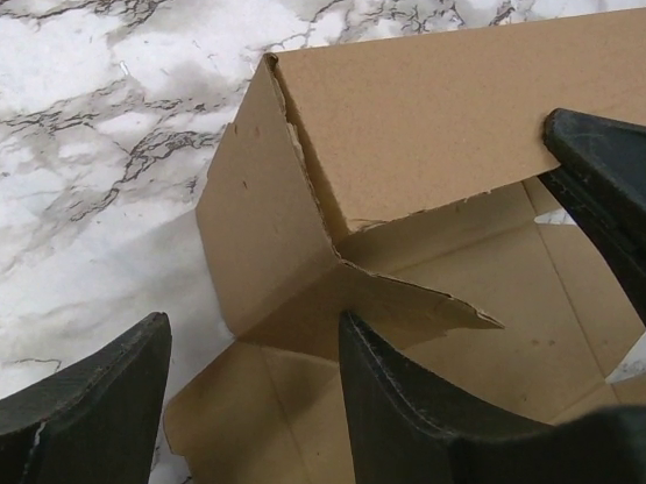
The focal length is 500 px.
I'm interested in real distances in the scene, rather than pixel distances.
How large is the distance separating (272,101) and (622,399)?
24.7 cm

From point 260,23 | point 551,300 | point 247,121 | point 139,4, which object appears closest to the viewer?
point 247,121

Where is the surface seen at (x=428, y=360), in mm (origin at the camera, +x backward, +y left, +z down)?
(-225, -46, 52)

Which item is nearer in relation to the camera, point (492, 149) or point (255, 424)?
point (492, 149)

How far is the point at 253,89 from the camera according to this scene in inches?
5.41

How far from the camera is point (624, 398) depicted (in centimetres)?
27.0

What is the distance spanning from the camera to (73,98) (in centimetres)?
18.9

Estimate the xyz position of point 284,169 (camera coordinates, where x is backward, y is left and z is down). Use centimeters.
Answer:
(-13.1, 1.0, -1.9)

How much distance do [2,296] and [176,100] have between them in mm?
102

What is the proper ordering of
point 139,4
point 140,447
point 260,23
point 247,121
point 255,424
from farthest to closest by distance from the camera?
point 260,23 → point 139,4 → point 255,424 → point 247,121 → point 140,447

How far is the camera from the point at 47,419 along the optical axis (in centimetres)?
6.9

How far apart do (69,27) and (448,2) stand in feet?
0.690

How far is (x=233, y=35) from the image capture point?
230 millimetres

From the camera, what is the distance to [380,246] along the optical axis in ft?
0.757

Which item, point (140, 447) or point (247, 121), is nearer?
point (140, 447)

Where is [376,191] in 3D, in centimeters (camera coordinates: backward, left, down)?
(-12.6, -1.3, -1.2)

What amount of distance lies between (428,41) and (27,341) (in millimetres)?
160

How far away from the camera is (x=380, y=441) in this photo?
9.1cm

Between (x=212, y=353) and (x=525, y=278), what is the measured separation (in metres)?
0.166

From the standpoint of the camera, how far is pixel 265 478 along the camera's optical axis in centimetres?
17.8

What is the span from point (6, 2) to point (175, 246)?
0.381 feet

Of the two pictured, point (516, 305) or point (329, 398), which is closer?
point (329, 398)

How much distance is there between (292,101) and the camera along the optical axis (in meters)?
0.128
